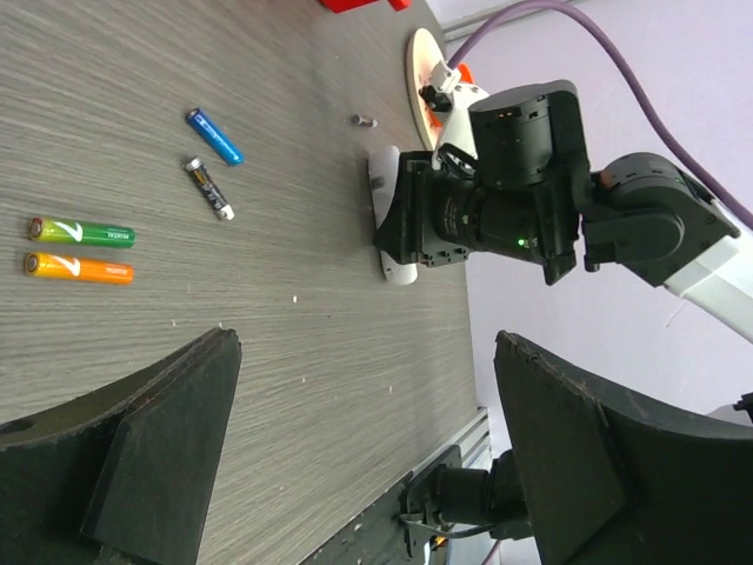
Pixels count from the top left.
Q1. How far should I advance the hand so its fingertips are level with the orange-red battery @ (40, 264)?
Options: 2.0 centimetres | 4.4 centimetres
A1. 4.4 centimetres

Q2. What's the along-axis gap between the gripper tips and the blue battery @ (197, 118)?
Options: 16.7 centimetres | 36.3 centimetres | 78.8 centimetres | 171.3 centimetres
A2. 16.7 centimetres

Q3. Along the line the hand is pointing, how far ahead of the fingertips does the dark battery @ (194, 167) lie?
Options: 14.1 centimetres | 23.4 centimetres
A3. 14.1 centimetres

Q4. Find the left/right offset of the dark battery @ (194, 167) relative to the tips of the gripper.
Options: 10.1 centimetres to the left | 10.1 centimetres to the right
A4. 10.1 centimetres to the left

